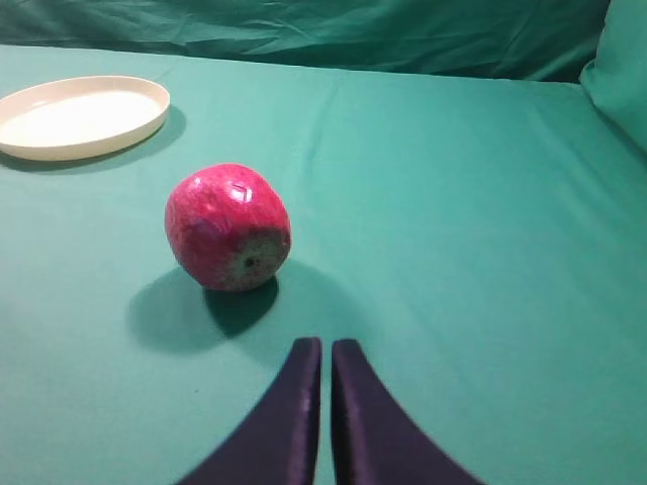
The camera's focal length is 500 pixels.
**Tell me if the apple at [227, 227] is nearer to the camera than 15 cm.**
No.

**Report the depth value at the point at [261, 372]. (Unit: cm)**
28.4 cm.

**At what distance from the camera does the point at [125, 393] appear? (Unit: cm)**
27.4 cm.

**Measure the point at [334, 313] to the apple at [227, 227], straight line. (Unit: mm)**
89 mm.

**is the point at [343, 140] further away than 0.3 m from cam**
Yes.

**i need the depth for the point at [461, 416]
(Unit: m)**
0.262 m.

